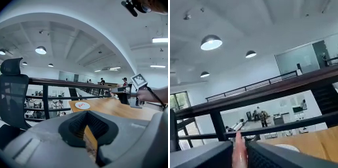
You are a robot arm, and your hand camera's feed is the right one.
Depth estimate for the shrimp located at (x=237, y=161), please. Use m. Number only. 0.10
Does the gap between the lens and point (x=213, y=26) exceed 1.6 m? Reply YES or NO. YES
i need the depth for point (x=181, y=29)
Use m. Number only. 3.42
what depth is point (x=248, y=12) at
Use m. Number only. 4.02
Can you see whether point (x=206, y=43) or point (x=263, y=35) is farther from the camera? point (x=263, y=35)
